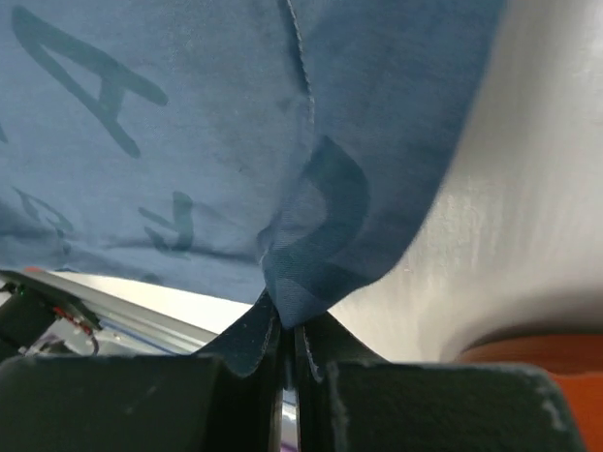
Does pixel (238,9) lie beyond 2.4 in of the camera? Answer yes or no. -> yes
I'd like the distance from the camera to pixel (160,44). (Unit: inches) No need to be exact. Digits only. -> 5
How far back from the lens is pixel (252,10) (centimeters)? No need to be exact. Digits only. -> 10
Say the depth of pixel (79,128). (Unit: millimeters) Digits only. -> 174
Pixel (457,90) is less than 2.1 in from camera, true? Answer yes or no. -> no
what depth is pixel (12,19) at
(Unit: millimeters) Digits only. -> 139
